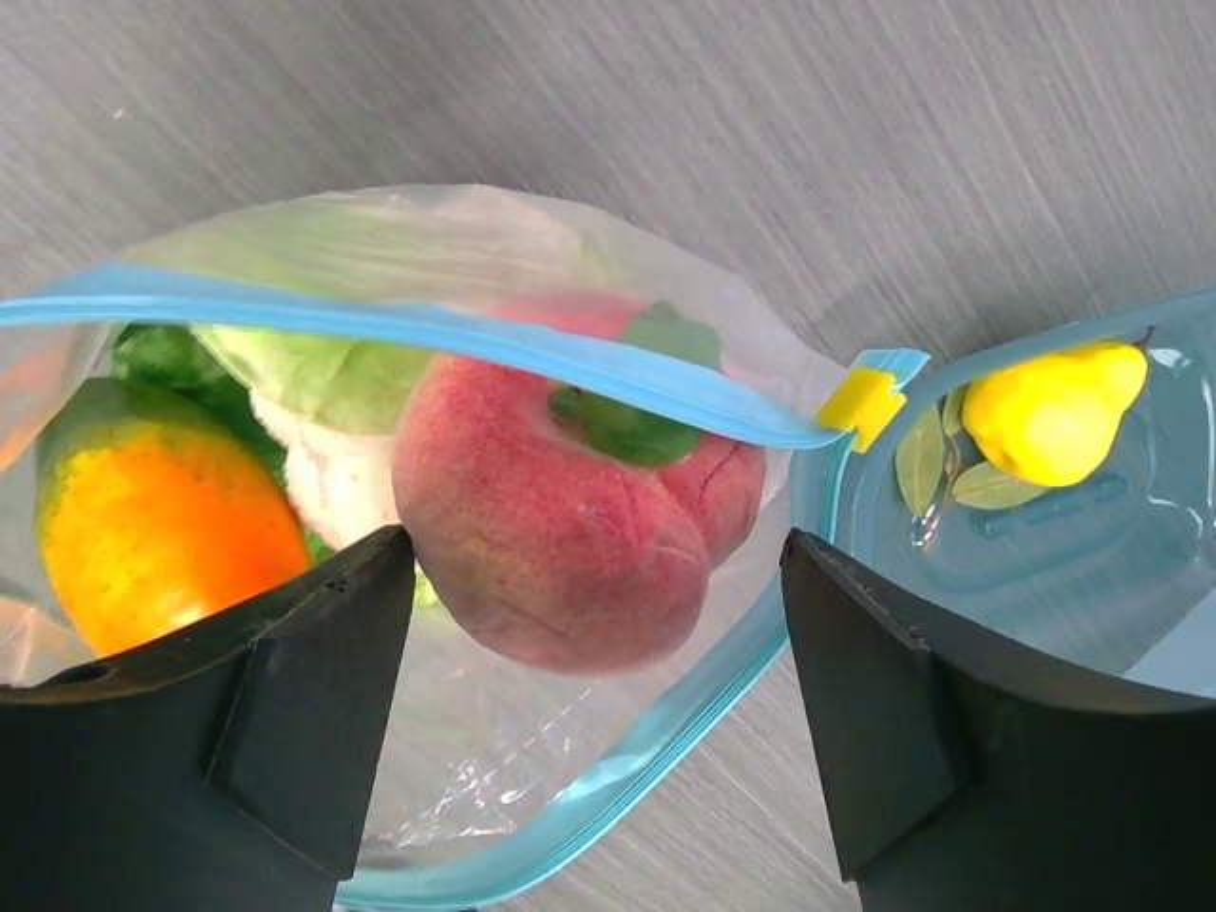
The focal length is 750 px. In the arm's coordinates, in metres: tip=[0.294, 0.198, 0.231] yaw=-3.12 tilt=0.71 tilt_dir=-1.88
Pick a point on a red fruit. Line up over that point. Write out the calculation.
Red fruit: pixel (572, 559)
Where the gripper would land: (597, 545)
Offset right in the image ≈ -0.010 m
Offset up in the image ≈ 0.005 m
Image right, in the arm's axes = (cos(yaw), sin(yaw)) = (cos(-3.12), sin(-3.12)) = (-1.000, -0.022)
Image up, in the arm's axes = (-sin(yaw), cos(yaw)) = (0.022, -1.000)
Move = offset right · image right + offset up · image up = -0.010 · (-1.000, -0.022) + 0.005 · (0.022, -1.000) = (0.010, -0.005) m
Target = tip + move = (0.294, 0.198) + (0.010, -0.005) = (0.304, 0.193) m
Distance to move = √(0.010² + (-0.005)²) = 0.011 m
Lined up before moving (within 0.02 m)? 0.011 < 0.02, so yes
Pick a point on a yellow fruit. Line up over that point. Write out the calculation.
Yellow fruit: pixel (1045, 417)
Where the gripper would land: (597, 545)
Offset right in the image ≈ 0.274 m
Offset up in the image ≈ -0.008 m, ignoring height (the point only appears above the landing spot because of the viewpoint)
Image right, in the arm's axes = (cos(yaw), sin(yaw)) = (cos(-3.12), sin(-3.12)) = (-1.000, -0.022)
Image up, in the arm's axes = (-sin(yaw), cos(yaw)) = (0.022, -1.000)
Move = offset right · image right + offset up · image up = 0.274 · (-1.000, -0.022) + (-0.008) · (0.022, -1.000) = (-0.274, 0.002) m
Target = tip + move = (0.294, 0.198) + (-0.274, 0.002) = (0.020, 0.200) m
Distance to move = √((-0.274)² + 0.002²) = 0.274 m
Lined up before moving (within 0.02 m)? 0.274 ≥ 0.02, so no
